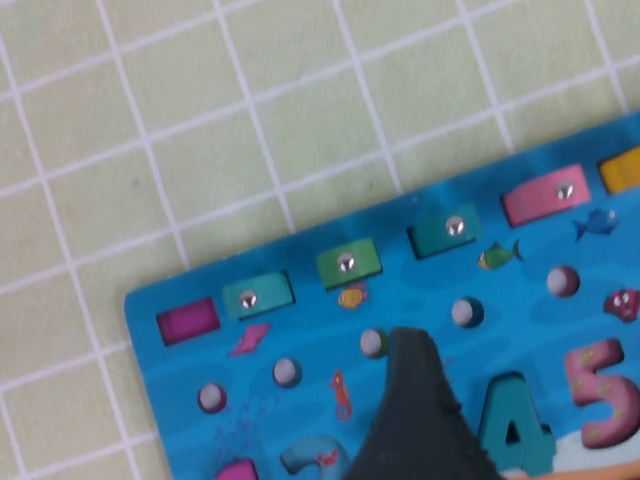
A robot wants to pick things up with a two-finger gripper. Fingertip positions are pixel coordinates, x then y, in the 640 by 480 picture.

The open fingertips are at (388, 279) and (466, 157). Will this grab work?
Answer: No

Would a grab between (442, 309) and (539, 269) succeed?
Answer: No

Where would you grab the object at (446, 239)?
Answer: [[419, 188], [465, 269]]

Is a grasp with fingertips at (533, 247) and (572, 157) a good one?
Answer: Yes

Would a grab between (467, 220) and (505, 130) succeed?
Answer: No

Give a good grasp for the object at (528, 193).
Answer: [[523, 150], [557, 239]]

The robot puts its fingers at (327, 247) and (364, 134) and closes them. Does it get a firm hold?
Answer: No

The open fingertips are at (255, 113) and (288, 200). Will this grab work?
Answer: No

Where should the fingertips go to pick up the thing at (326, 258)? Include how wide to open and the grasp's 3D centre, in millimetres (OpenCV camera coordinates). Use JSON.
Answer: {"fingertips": [[332, 218], [367, 304]], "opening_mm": 37, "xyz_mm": [11, 6, 238]}

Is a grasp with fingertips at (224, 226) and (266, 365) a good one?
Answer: Yes

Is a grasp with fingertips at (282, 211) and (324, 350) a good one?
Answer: No

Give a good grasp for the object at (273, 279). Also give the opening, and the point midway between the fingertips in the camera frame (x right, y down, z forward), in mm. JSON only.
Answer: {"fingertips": [[251, 247], [273, 334]], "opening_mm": 36, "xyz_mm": [-24, 18, 241]}

